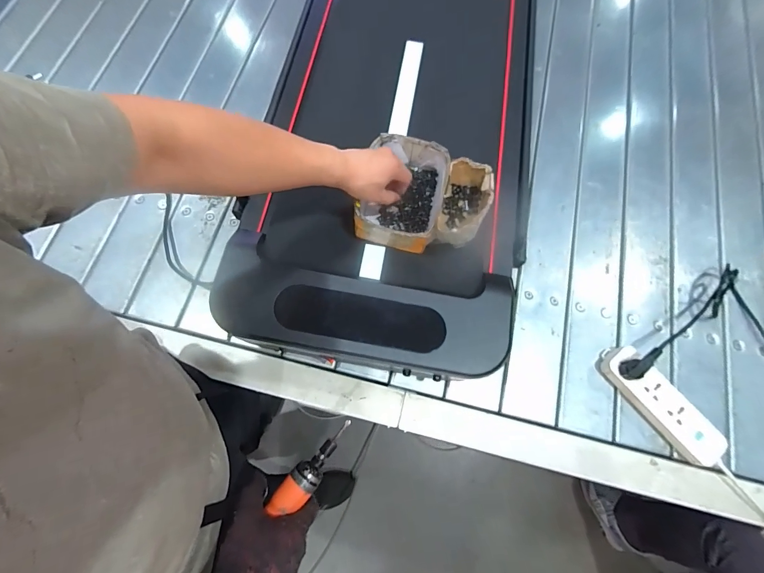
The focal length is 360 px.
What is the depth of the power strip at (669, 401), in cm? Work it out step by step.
Endpoints: (607, 350), (718, 462)
Actual span ≈ 27.4 cm
Span in the image = sqrt((718 - 607)^2 + (462 - 350)^2) = 158 px
Distance from the camera = focal length * actual span / span in the image = 360 * 27.4 / 158 = 62.4 cm
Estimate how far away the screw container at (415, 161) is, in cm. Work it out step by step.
Endpoints: (416, 138), (388, 247)
Actual span ≈ 19.9 cm
Span in the image = sqrt((416 - 388)^2 + (247 - 138)^2) = 113 px
Distance from the camera = focal length * actual span / span in the image = 360 * 19.9 / 113 = 63.4 cm
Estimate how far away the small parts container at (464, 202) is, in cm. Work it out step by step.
Endpoints: (476, 162), (455, 247)
Actual span ≈ 15.5 cm
Span in the image = sqrt((476 - 455)^2 + (247 - 162)^2) = 88 px
Distance from the camera = focal length * actual span / span in the image = 360 * 15.5 / 88 = 63.4 cm
